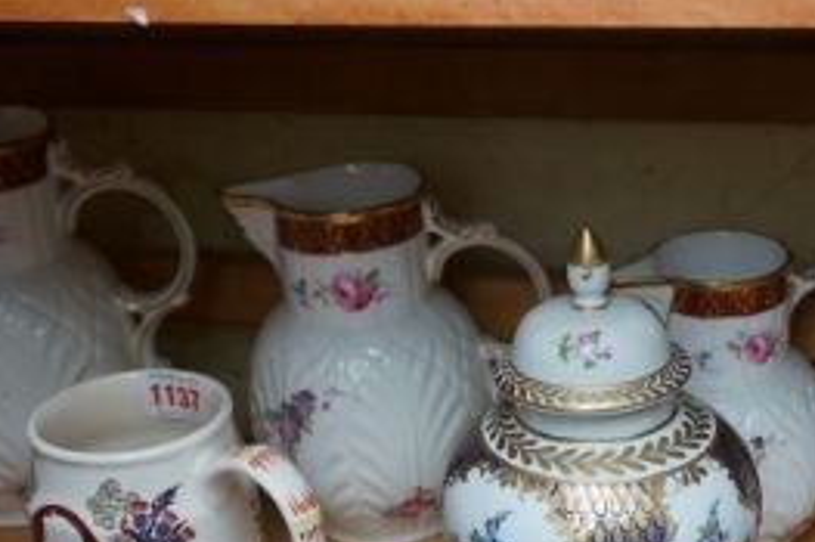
Operator: What's the physical length of the jug handle at pixel (168,212)? No need to be exact. Reply in plain English.
Robot: close to 106 mm
Operator: Is the jug handle at pixel (168,212) or is the vase lid at pixel (590,348) the farther one from the camera? Reply in plain English.
Robot: The jug handle is the farther one.
Operator: Edge to edge, how wide is the jug handle at pixel (168,212)? No need to be exact. Reply in plain English.
Robot: About 52 mm across.
Operator: Measure the width of the vase lid at pixel (590,348) from the image. No need to be exact. Reply in plain English.
Robot: Somewhere near 73 mm.
Operator: depth from camera for the porcelain vase with lid at pixel (599,506)
No need to be exact. Reply in plain English.
Robot: Depth: 832 mm.
